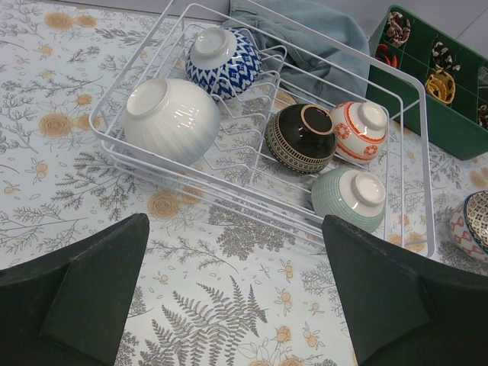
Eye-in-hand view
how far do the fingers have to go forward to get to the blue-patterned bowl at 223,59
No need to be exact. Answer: 30 cm.
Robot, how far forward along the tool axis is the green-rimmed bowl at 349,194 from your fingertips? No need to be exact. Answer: 16 cm.
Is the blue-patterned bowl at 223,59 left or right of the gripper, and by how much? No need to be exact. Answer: 2 cm left.
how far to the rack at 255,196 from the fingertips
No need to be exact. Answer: 17 cm.
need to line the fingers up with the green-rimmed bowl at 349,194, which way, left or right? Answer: Right.
